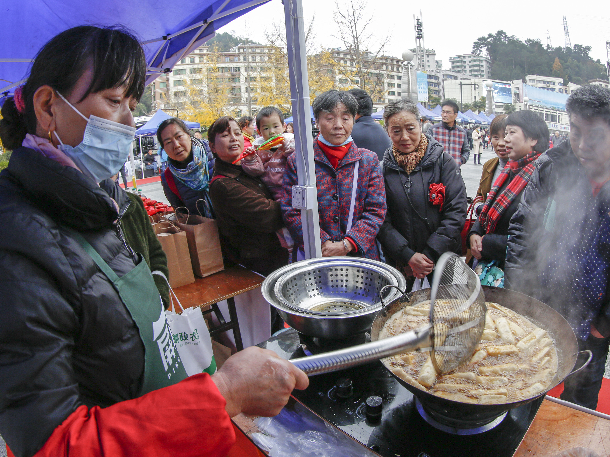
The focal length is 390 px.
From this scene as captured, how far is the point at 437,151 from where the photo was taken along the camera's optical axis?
3.09 metres

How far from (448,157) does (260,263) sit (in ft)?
6.04

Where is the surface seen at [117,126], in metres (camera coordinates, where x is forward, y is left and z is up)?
(1.25, 0.58, 0.32)

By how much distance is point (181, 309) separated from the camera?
6.97 feet

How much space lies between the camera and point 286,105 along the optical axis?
24.7m

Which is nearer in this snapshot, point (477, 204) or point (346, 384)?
point (346, 384)

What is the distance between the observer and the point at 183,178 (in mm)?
3677

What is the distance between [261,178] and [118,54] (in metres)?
2.24

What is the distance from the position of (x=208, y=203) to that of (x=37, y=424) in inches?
117

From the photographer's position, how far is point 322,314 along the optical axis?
153 centimetres

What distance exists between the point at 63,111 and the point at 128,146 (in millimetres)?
196

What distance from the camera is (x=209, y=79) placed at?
94.9 feet

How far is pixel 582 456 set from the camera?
4.04ft

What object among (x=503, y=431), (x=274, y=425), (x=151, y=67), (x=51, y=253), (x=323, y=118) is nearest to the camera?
(x=51, y=253)

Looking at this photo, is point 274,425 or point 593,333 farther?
point 593,333

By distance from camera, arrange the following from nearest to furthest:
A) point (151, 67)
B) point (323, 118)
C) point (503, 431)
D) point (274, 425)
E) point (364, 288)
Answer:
point (503, 431) < point (274, 425) < point (364, 288) < point (323, 118) < point (151, 67)

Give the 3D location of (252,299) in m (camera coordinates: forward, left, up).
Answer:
(3.51, 0.47, -0.64)

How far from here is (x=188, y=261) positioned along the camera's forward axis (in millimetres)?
3273

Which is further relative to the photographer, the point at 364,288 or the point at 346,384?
the point at 364,288

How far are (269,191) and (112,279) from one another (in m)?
2.34

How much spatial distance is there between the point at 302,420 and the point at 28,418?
3.04 feet

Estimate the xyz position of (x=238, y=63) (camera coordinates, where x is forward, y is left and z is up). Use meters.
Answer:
(38.97, 6.45, 16.29)

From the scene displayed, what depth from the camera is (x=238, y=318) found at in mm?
3571
